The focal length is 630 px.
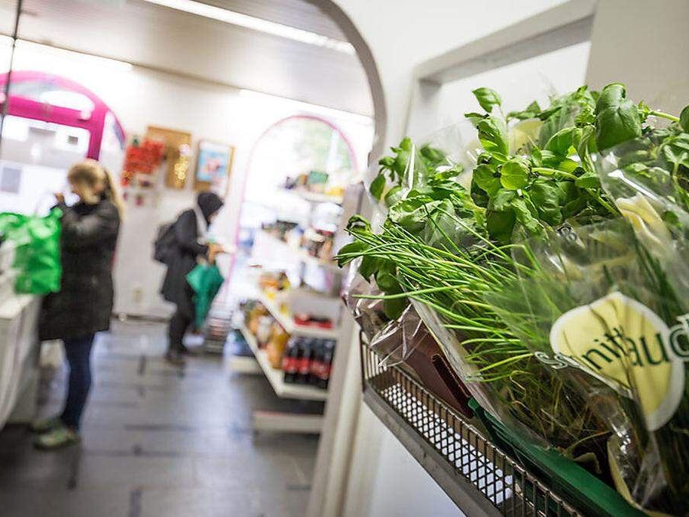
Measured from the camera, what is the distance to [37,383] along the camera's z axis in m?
4.26

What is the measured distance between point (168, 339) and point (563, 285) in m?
6.24

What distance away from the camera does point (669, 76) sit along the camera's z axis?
3.63 ft

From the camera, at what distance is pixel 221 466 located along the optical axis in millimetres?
3957

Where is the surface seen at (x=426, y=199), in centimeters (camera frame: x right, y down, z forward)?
(9, -7, 71)

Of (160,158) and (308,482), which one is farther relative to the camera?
(160,158)

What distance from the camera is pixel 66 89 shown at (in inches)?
302

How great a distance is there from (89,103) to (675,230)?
8281 mm

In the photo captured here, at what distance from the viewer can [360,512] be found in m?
2.21

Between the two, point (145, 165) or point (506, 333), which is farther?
point (145, 165)

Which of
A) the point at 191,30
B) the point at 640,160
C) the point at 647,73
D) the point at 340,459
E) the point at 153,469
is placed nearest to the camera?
the point at 640,160

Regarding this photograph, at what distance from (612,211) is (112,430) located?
4.26 metres

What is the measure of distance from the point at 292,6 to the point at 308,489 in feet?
9.11

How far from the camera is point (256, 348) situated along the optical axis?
5.69m

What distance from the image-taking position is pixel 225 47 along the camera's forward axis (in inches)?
240

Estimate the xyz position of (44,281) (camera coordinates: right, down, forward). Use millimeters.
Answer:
(-1680, 129, 3625)

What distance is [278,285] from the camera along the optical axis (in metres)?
5.87

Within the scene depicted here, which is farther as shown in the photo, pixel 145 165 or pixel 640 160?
pixel 145 165

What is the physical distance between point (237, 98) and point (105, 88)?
5.18 ft

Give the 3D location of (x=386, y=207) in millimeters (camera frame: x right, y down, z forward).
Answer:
(63, -76, 930)

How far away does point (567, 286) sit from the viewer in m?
0.46

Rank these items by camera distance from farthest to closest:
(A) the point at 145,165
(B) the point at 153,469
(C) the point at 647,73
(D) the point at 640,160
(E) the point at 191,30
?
(A) the point at 145,165, (E) the point at 191,30, (B) the point at 153,469, (C) the point at 647,73, (D) the point at 640,160

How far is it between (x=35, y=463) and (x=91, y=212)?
1.47 m
